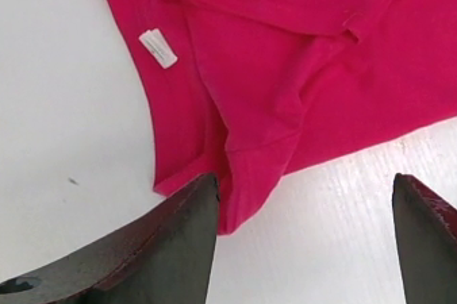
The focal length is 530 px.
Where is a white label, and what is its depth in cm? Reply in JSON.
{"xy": [157, 49], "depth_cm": 34.9}
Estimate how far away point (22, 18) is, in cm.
36.3
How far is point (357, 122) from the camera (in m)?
0.36
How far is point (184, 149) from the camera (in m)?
0.35
